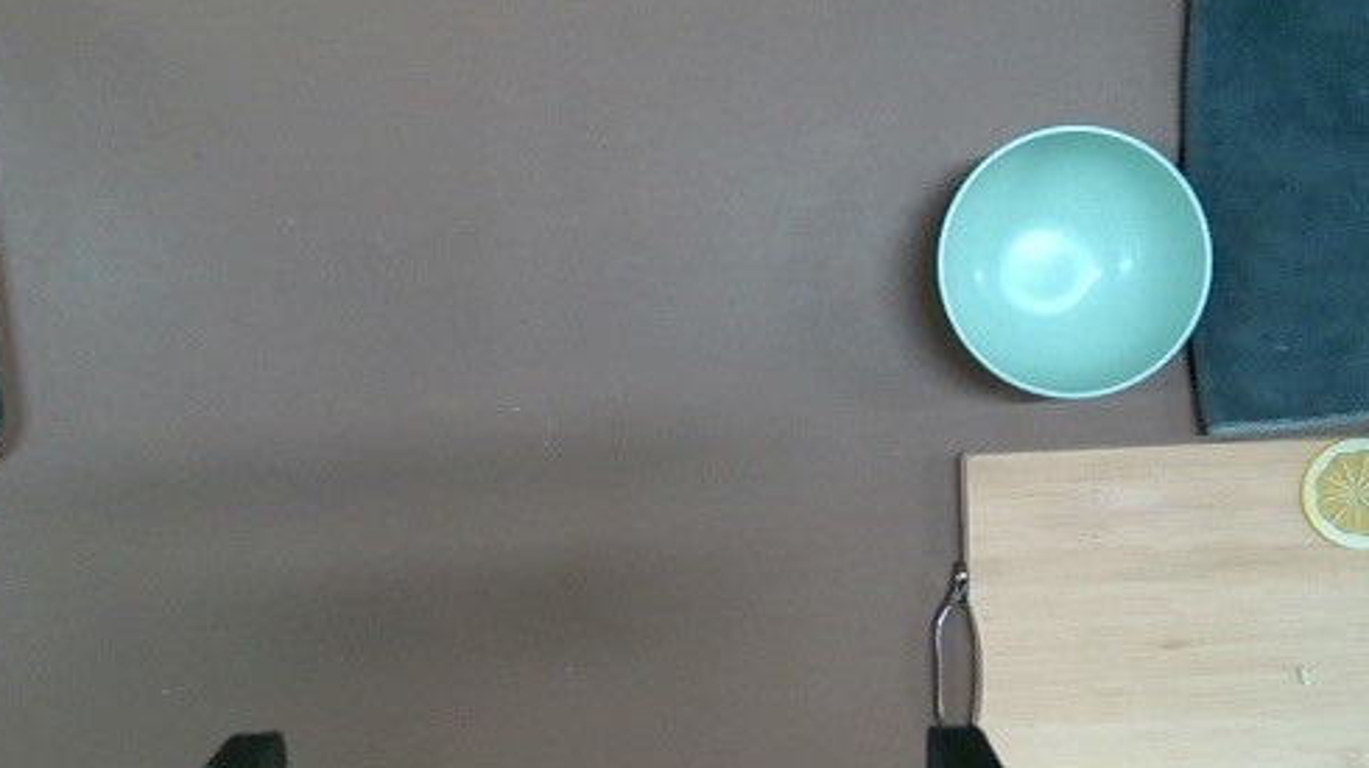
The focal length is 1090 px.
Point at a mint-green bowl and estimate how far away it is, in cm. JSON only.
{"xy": [1077, 235], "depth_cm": 56.4}
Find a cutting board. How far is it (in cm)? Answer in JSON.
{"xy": [1208, 705], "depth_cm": 57.0}
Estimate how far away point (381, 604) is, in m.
0.601
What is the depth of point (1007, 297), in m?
0.568
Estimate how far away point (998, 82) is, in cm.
57.6
